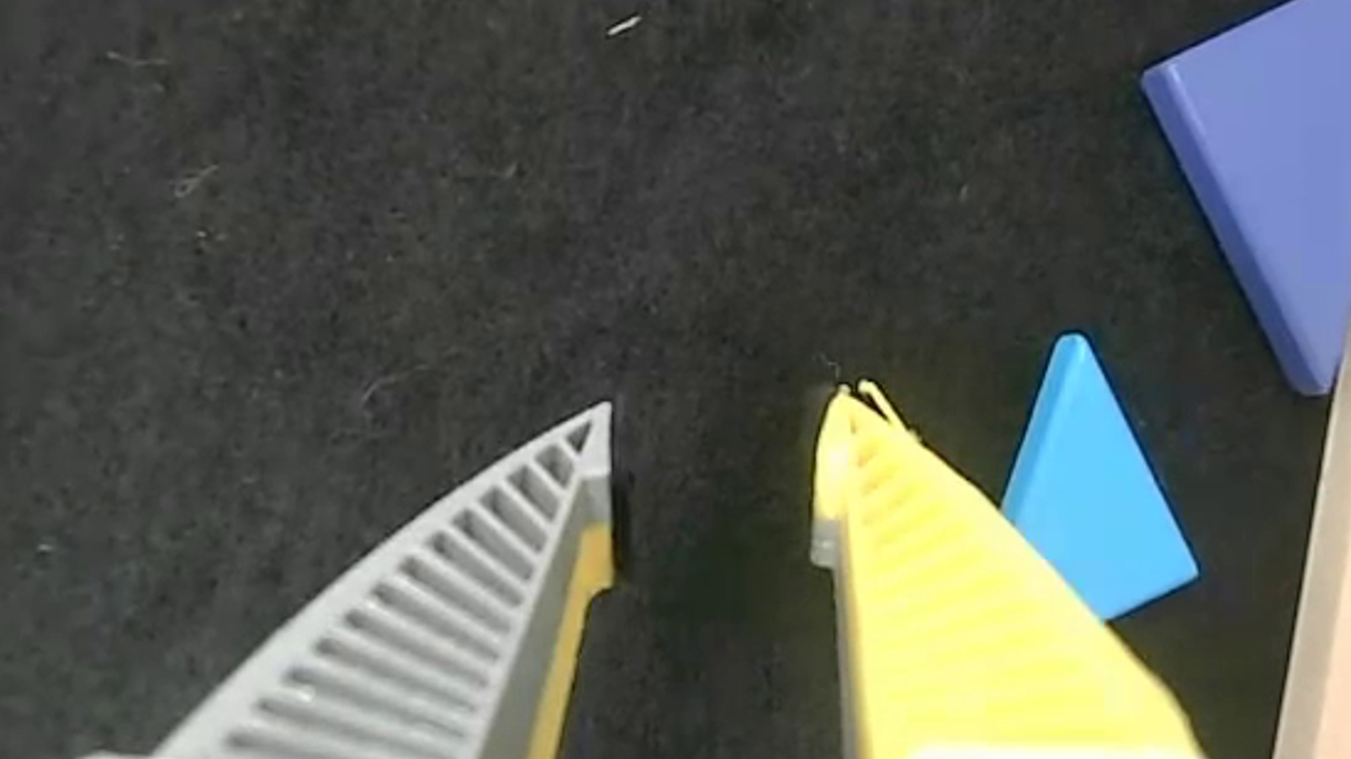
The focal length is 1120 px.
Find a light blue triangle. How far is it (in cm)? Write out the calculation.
Pixel: (1093, 489)
Opposite edges: (1035, 405), (1136, 608)
Apparent span = √((1136 − 1035)² + (608 − 405)²) = 227 px
True span ≈ 2.8 cm
Depth = focal length × true span / apparent span = 1120 × 2.8 / 227 = 13.8 cm
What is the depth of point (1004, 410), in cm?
15.2
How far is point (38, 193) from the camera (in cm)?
15.3
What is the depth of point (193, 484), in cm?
15.1
